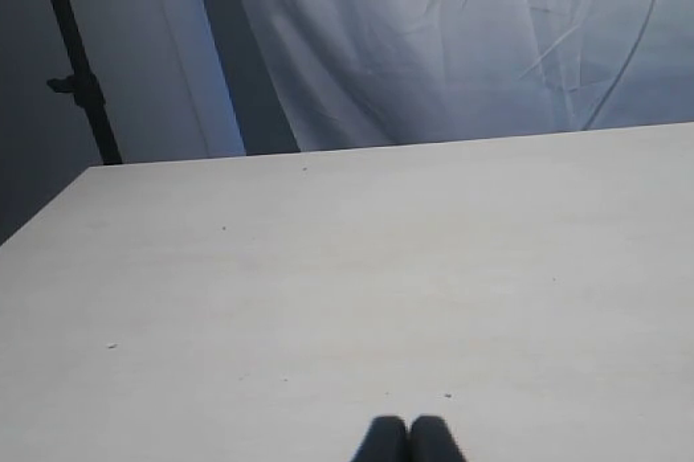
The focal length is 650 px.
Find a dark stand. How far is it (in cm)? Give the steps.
Pixel: (80, 85)
Opposite edges: (57, 92), (96, 78)
Size in pixels = sqrt((96 - 57)^2 + (92 - 78)^2) = 41 px
Physical size ≈ 4.8 cm
Distance from the camera = focal length * physical size / size in pixels = 650 * 4.8 / 41 = 76.1 cm
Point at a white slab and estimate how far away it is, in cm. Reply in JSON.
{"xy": [607, 301], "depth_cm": 43.1}
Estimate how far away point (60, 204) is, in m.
0.65
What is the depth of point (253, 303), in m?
0.47
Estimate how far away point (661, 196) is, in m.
0.54
